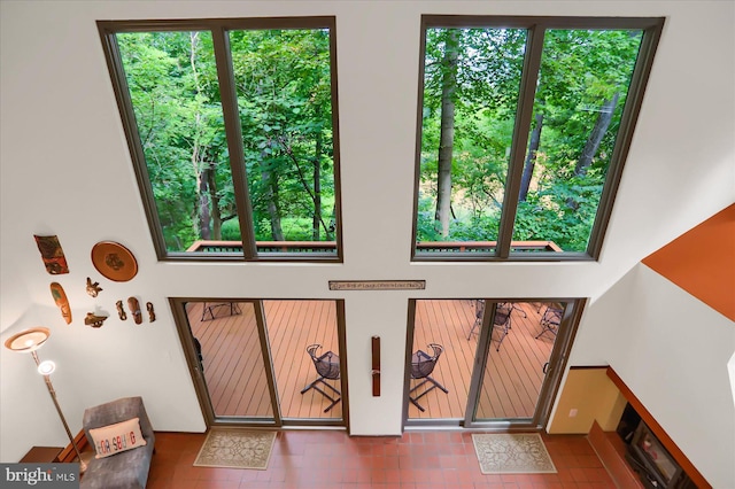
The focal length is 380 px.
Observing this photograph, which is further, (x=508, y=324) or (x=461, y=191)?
(x=508, y=324)

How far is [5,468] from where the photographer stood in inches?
143

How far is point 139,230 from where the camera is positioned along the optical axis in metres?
3.61

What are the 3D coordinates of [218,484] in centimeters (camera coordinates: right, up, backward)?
(-163, -264, -418)

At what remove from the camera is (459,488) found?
412 cm

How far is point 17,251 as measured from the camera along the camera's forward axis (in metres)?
3.73

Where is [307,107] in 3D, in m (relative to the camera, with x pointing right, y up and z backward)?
(-0.54, 1.22, -3.38)

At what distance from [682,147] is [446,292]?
2378 mm

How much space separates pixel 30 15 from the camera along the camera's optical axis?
2.91 meters

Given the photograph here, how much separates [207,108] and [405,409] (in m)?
3.97

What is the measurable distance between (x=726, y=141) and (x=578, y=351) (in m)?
2.35

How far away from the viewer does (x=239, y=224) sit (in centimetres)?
372

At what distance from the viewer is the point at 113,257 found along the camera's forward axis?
12.2 feet

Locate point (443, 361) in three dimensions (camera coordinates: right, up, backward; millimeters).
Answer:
(1158, -1768, -5762)

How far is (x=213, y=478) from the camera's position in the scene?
13.9ft

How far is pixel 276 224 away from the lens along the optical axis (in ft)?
12.4

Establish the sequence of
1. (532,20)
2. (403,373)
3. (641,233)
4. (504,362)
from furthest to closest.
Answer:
(504,362)
(403,373)
(641,233)
(532,20)

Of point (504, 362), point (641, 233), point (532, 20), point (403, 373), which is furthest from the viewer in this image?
point (504, 362)

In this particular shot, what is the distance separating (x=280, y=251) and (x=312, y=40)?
195cm

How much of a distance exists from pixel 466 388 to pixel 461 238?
99.4 inches

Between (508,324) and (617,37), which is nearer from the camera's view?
(617,37)

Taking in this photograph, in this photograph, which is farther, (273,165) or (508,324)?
(508,324)

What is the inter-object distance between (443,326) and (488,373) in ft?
4.64
